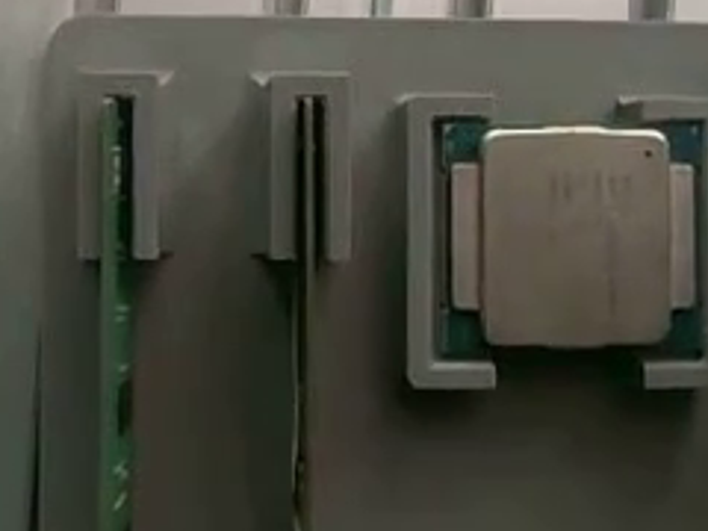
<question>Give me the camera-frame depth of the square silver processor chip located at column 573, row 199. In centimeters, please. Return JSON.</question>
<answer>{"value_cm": 22.7}</answer>
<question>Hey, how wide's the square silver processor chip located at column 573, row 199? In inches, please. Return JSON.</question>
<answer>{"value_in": 1.5}</answer>
